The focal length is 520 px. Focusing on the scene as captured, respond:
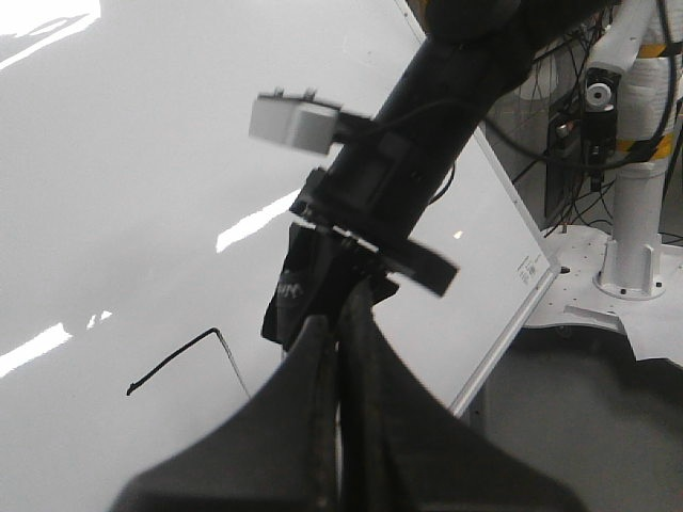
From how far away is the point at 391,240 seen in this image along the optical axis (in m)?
0.277

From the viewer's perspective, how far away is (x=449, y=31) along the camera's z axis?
0.289 metres

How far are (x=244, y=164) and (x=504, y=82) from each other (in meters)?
0.267

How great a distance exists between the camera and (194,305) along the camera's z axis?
42.4 centimetres

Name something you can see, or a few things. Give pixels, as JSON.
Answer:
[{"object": "white pedestal", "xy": [635, 224]}]

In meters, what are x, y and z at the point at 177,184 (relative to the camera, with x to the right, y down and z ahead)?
(-0.138, -0.043, 0.444)

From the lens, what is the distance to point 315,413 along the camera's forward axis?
7.2cm

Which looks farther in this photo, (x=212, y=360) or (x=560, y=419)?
(x=560, y=419)

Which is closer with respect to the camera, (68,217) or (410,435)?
(410,435)

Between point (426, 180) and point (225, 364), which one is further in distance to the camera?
point (225, 364)

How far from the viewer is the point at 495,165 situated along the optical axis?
0.765 metres

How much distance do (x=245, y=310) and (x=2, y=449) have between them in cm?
19.0

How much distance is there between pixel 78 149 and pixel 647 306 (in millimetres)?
1783

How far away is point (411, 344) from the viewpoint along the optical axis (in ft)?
1.858

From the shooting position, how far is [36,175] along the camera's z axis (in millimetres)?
382

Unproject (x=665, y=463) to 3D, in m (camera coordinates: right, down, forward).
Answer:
(0.758, 0.537, 1.244)

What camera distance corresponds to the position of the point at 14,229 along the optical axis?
1.197ft

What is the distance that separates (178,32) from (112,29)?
0.197ft
